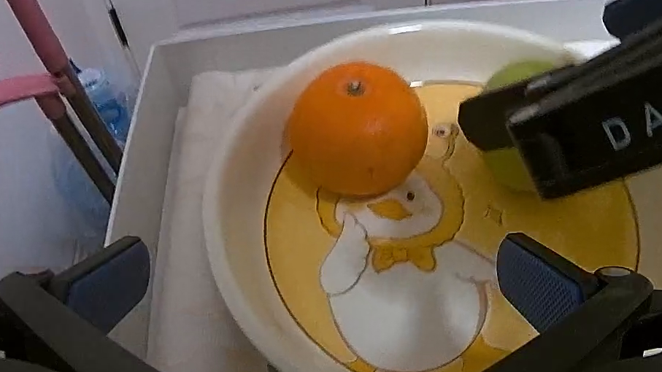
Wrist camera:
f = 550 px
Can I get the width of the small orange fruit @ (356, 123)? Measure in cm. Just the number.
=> 5.5
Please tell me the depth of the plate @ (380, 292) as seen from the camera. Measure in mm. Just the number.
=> 203
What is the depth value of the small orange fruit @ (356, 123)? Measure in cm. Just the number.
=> 21.2
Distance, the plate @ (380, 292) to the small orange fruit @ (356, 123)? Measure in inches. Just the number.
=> 2.6
